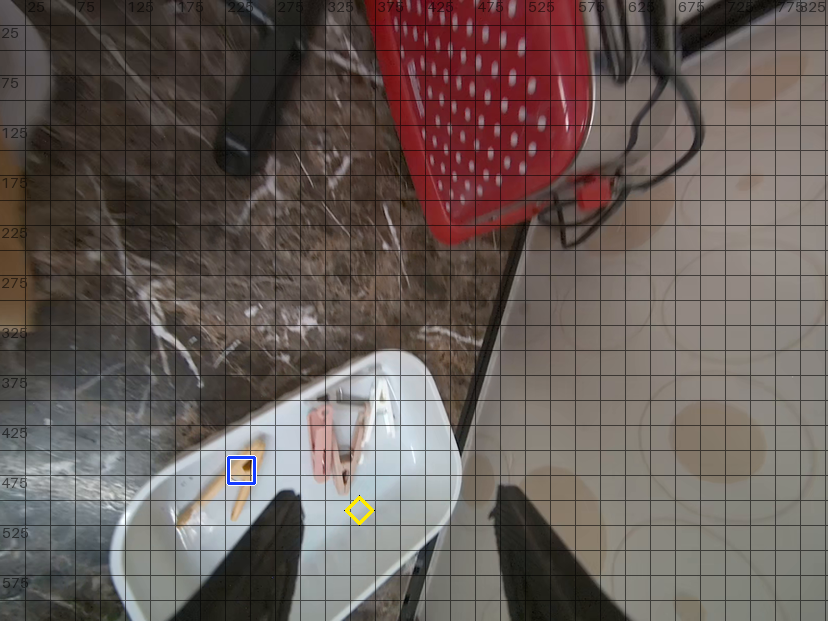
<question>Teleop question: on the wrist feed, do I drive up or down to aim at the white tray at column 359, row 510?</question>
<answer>down</answer>
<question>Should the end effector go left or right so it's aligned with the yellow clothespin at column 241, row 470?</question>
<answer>left</answer>
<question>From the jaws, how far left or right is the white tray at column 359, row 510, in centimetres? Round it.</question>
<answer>4 to the left</answer>
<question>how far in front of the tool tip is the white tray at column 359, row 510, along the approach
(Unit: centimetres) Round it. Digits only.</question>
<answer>16</answer>
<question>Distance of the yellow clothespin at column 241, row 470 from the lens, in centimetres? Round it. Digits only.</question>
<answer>28</answer>
